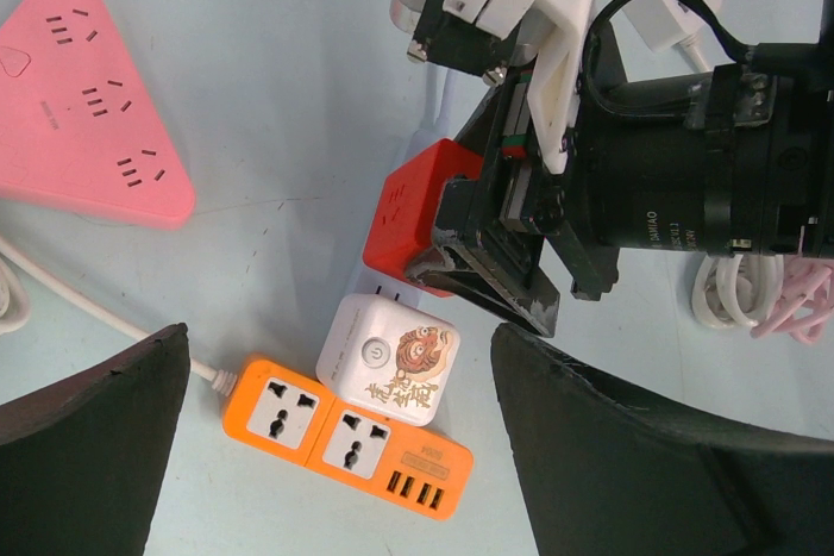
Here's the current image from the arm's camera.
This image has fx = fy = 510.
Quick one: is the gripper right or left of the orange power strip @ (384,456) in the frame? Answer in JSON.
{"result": "left"}

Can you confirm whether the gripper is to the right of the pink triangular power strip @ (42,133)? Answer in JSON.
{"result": true}

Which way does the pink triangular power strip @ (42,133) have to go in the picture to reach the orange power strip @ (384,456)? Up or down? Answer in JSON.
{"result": "down"}

